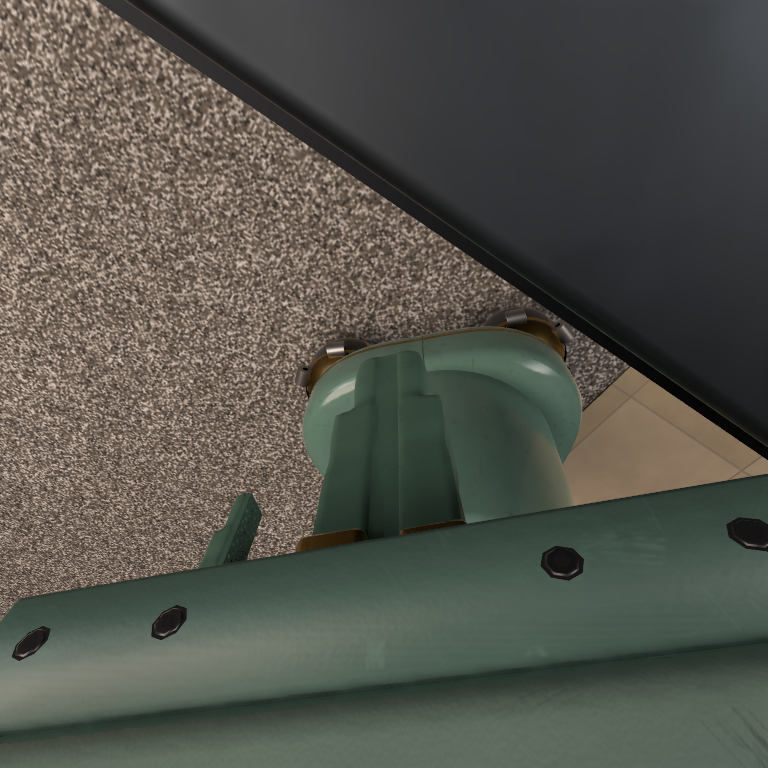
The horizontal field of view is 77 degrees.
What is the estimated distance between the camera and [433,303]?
3.099ft

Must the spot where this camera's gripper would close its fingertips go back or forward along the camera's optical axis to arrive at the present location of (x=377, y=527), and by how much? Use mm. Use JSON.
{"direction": "back", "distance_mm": 66}

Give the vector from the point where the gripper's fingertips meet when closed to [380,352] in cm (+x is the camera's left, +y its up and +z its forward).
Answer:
(0.9, 5.0, 62.4)

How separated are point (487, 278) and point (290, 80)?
0.87m

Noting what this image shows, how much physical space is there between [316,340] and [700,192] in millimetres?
935

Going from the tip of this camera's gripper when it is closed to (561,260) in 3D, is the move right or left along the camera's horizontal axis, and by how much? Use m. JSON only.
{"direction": "right", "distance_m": 0.031}

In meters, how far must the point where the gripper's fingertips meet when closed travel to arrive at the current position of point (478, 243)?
0.07

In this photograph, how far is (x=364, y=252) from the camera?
35.40 inches

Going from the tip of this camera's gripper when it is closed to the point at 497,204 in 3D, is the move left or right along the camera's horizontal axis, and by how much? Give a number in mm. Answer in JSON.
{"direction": "right", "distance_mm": 17}

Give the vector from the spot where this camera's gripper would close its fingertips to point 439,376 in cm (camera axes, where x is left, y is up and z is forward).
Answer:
(-7.8, 1.0, 55.8)

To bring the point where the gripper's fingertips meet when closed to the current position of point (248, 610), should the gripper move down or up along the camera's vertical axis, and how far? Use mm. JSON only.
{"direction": "down", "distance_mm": 30}

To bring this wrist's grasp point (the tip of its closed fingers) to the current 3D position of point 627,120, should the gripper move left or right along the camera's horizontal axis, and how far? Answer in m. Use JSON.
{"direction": "right", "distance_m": 0.037}

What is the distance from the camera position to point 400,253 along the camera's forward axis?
89.7 cm

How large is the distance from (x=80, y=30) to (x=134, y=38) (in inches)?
3.28

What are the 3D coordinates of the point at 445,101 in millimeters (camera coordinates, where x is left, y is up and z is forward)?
(-10, 48, 81)

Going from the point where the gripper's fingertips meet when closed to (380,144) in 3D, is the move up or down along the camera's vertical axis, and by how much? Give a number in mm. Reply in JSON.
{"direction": "up", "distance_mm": 42}

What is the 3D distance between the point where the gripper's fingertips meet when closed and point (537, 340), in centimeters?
66.7

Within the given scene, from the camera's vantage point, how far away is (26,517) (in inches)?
52.05

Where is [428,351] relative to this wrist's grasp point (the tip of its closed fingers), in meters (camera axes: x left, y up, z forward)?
(-0.065, 0.049, 0.590)

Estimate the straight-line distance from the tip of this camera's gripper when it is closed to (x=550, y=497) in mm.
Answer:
480
